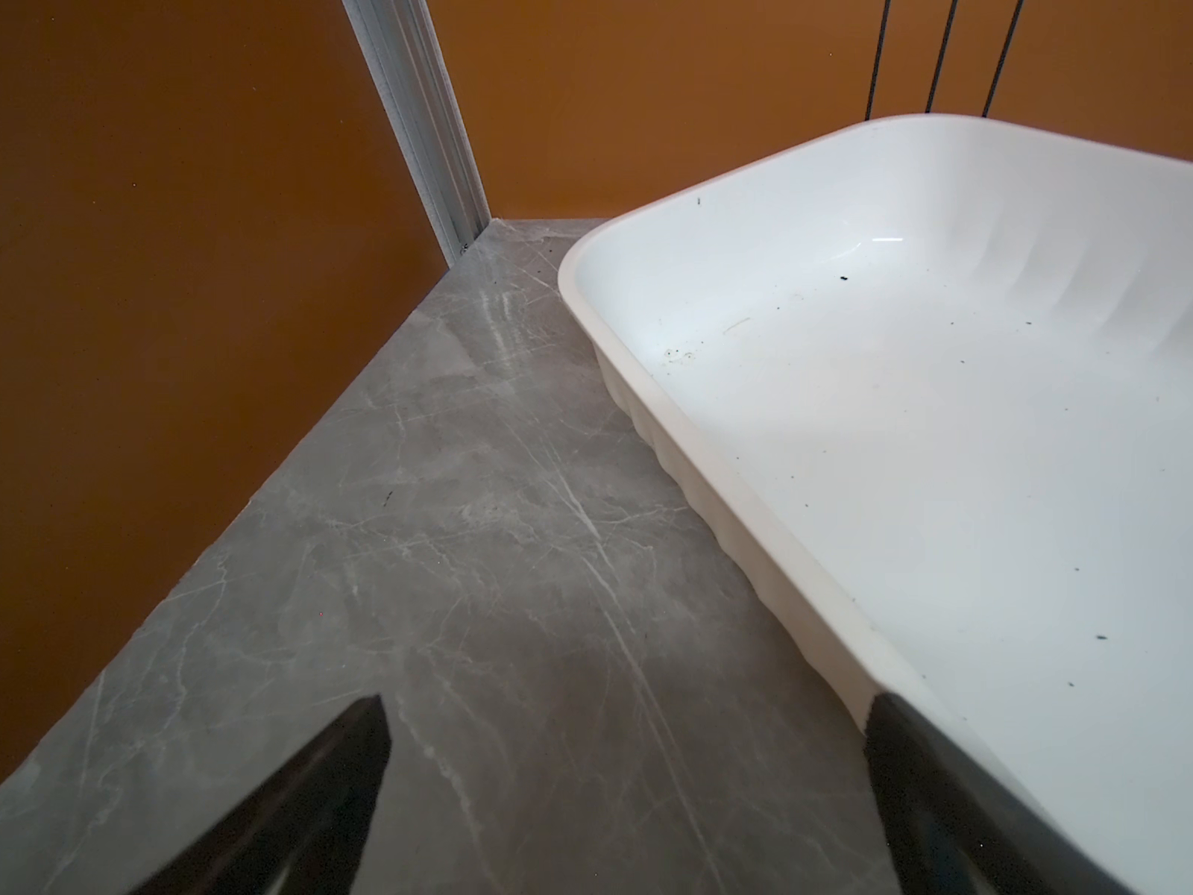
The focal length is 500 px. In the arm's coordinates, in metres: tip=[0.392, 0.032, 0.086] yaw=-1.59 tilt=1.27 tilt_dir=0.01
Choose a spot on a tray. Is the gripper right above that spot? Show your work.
Tray: pixel (982, 359)
Spot straight below the gripper: (658, 815)
Offset right in the image: about 0.168 m
Offset up in the image: about 0.169 m
Image right, in the arm's axes = (cos(yaw), sin(yaw)) = (cos(-1.59), sin(-1.59)) = (-0.019, -1.000)
Image up, in the arm's axes = (-sin(yaw), cos(yaw)) = (1.000, -0.019)
Move = offset right * image right + offset up * image up = 0.168 * (-0.019, -1.000) + 0.169 * (1.000, -0.019) = (0.166, -0.171) m
New position = tip + move = (0.392, 0.032) + (0.166, -0.171) = (0.558, -0.139) m
Distance to move = sqrt(0.166^2 + (-0.171)^2) = 0.238 m
Lined up (within 0.02 m)? 0.238 >= 0.02, so no
